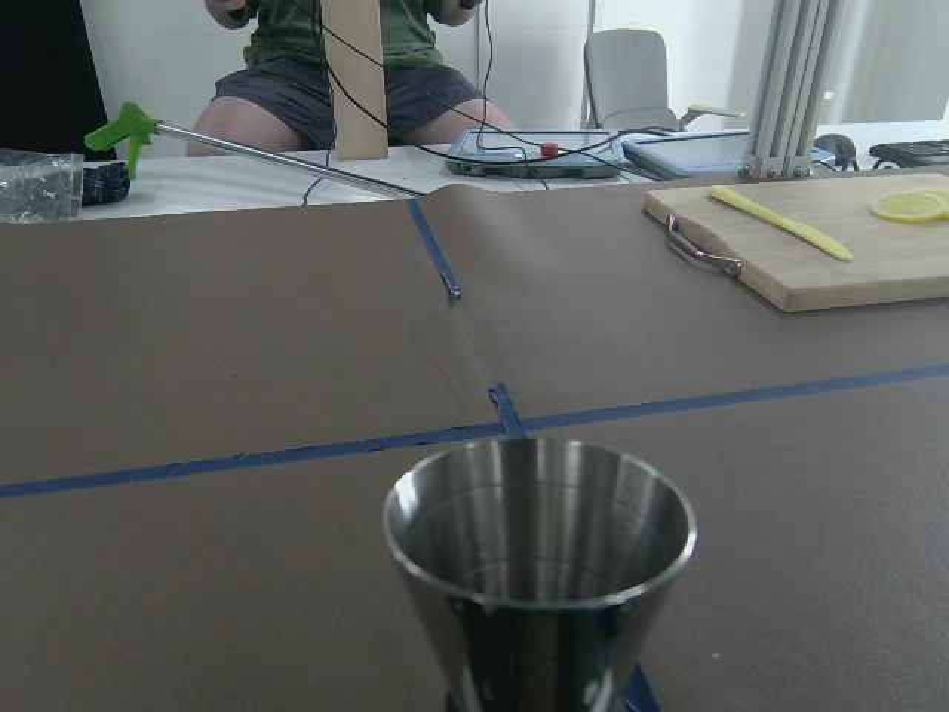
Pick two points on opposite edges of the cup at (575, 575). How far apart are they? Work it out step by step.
Physical size: about 6.4 cm
Edge pixels: (402, 575), (675, 575)
Size in the image = 675 - 402 = 273 px
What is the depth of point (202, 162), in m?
1.23
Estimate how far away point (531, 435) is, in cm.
34.9
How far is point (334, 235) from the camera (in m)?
0.60
